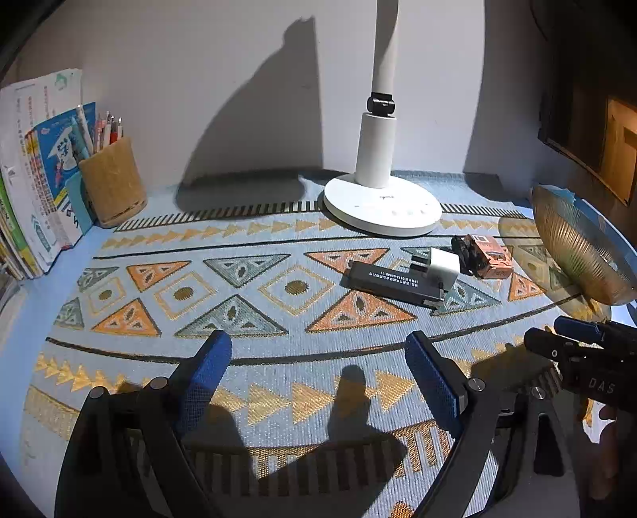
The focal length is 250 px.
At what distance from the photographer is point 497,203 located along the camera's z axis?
0.36m

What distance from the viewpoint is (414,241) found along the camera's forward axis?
0.25 meters

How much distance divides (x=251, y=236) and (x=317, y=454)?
0.21 meters

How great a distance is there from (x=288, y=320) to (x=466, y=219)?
289 mm

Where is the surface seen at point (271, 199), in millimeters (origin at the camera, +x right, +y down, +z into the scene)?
(-59, -90, 318)

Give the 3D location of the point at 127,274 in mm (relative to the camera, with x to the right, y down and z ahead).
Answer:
(-199, 9, 203)

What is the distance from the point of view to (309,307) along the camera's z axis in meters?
0.18

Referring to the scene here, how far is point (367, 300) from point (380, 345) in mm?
42

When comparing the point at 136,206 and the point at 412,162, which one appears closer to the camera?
the point at 136,206

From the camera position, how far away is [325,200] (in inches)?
11.43

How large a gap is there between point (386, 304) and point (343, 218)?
0.12 m

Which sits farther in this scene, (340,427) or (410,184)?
(410,184)

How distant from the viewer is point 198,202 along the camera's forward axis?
31.7 cm

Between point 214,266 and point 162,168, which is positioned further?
point 162,168

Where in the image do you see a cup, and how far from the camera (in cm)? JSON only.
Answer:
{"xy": [114, 183], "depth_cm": 24.8}

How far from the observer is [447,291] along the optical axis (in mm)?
197

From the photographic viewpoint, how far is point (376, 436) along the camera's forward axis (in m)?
0.11

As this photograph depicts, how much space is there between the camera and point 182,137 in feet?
1.00
